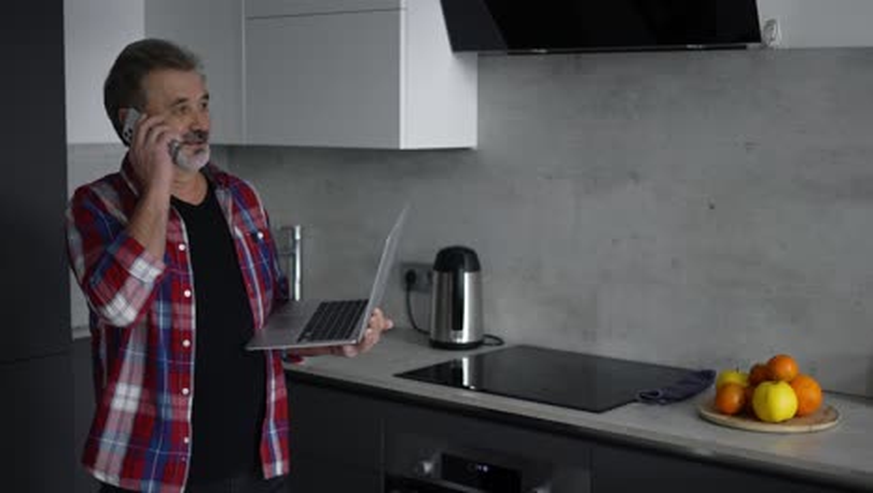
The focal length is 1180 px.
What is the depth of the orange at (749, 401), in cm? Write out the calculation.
Edges: (749, 385), (749, 417)
Actual size ≈ 6.7 cm
Apparent size = 417 - 385 = 32 px
Distance from the camera = focal length · actual size / apparent size = 1180 · 6.7 / 32 = 247.1 cm
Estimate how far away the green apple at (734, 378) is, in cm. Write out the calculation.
Edges: (715, 380), (748, 378)
Actual size ≈ 7.1 cm
Apparent size = √((748 - 715)² + (380 - 378)²) = 33 px
Distance from the camera = focal length · actual size / apparent size = 1180 · 7.1 / 33 = 253.9 cm
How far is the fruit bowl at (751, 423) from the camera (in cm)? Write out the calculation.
Edges: (699, 414), (839, 420)
Actual size ≈ 28.9 cm
Apparent size = √((839 - 699)² + (420 - 414)²) = 140 px
Distance from the camera = focal length · actual size / apparent size = 1180 · 28.9 / 140 = 243.6 cm
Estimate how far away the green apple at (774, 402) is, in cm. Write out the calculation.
Edges: (751, 402), (798, 402)
Actual size ≈ 9.6 cm
Apparent size = 798 - 751 = 47 px
Distance from the camera = focal length · actual size / apparent size = 1180 · 9.6 / 47 = 241.0 cm
